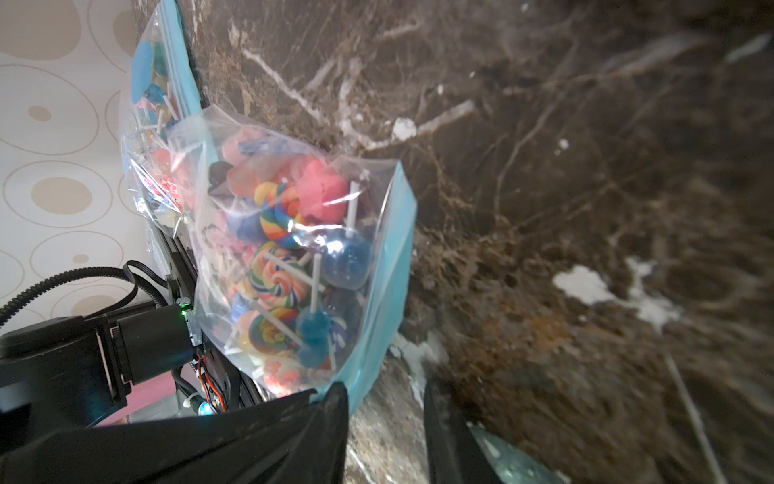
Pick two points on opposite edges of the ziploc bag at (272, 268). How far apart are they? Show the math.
Actual span ≈ 11.4 cm
Edge pixels: (242, 370), (309, 145)
Span in the image = sqrt((309 - 242)^2 + (370 - 145)^2) = 235 px
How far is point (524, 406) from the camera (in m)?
0.076
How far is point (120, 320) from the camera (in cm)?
25.9
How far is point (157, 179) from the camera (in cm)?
22.7
